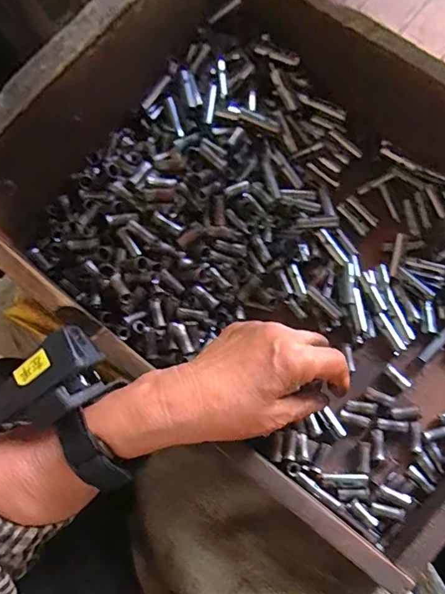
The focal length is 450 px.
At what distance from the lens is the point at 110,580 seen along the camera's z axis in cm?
40.4

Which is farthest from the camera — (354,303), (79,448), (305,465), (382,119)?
(382,119)

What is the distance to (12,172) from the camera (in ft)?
1.382

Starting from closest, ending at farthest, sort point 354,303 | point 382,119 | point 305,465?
point 305,465 → point 354,303 → point 382,119

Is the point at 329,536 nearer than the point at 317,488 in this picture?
Yes

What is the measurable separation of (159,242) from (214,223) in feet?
0.174

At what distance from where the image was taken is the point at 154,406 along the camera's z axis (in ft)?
0.903

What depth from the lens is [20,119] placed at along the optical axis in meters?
0.405

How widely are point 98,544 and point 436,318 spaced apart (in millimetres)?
372

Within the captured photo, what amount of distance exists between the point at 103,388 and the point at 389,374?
22.2 cm

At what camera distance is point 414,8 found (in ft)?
3.636

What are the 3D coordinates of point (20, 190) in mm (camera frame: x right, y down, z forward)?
(-162, -79, 435)

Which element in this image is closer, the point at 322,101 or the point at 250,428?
the point at 250,428

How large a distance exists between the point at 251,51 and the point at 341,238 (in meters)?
0.193

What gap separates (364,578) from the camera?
302 mm

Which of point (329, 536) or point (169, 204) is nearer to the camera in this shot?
point (329, 536)

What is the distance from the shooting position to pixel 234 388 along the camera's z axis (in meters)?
0.271

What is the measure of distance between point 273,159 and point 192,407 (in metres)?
0.268

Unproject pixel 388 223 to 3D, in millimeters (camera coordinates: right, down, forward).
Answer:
(154, -62, 414)

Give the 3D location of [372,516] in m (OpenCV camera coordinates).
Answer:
(0.117, 0.172, 0.312)

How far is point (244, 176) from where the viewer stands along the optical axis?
43.4 centimetres

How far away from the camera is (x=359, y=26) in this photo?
40.1cm

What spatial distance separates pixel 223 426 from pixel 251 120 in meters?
0.288
